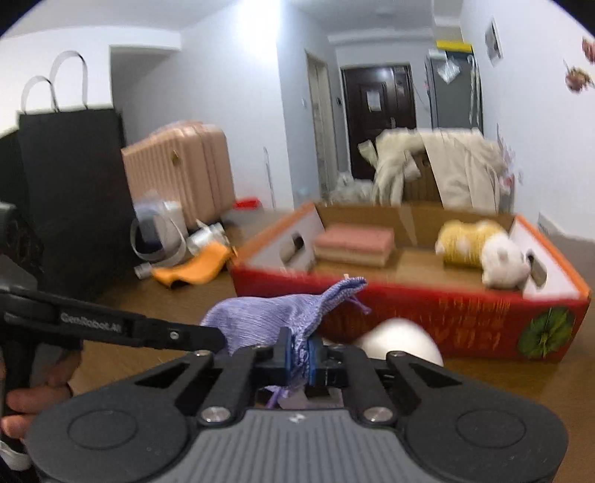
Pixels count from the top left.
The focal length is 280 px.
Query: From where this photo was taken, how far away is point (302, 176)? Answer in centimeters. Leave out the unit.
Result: 300.3
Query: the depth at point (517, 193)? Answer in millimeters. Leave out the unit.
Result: 1328
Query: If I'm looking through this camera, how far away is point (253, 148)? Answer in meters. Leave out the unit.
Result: 2.732
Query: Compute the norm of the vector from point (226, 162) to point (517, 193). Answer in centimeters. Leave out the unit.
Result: 175.8
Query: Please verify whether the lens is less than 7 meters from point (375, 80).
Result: yes
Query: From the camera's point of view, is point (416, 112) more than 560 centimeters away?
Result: no
